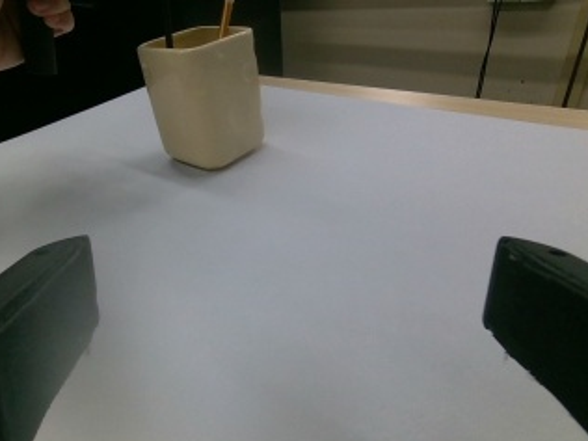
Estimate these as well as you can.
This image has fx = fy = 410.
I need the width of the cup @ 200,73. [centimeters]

9.8

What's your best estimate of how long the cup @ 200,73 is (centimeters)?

13.9

